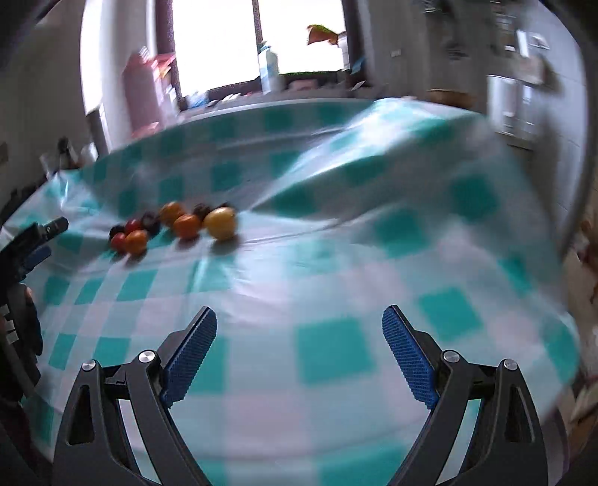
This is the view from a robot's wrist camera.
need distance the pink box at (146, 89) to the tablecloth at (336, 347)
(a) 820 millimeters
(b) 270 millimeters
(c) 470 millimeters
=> a
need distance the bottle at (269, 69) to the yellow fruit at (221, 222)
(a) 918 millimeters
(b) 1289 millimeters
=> a
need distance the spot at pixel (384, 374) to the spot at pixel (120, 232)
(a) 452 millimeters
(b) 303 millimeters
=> a
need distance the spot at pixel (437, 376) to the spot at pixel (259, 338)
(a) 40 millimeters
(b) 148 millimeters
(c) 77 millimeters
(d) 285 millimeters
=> b
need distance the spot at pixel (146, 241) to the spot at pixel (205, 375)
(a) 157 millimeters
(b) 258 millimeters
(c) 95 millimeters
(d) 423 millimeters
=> b
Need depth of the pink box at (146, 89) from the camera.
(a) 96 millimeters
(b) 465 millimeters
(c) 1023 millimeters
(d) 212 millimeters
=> b
